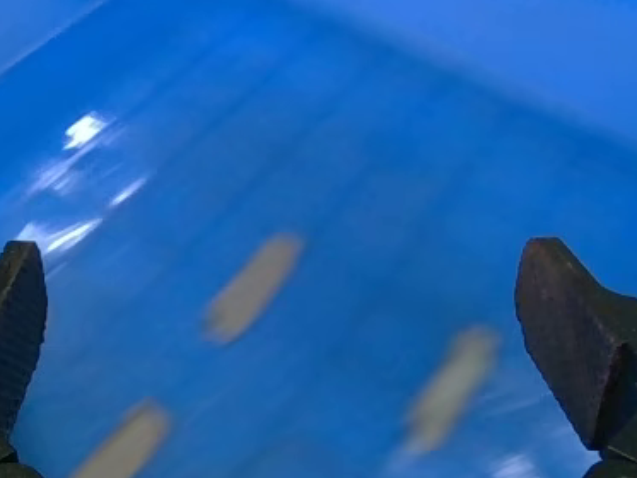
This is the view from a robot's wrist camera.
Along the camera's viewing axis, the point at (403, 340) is 0.24m out.
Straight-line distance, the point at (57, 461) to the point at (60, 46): 0.18m.
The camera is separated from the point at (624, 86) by 0.30m.
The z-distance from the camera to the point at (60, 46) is 0.31m.
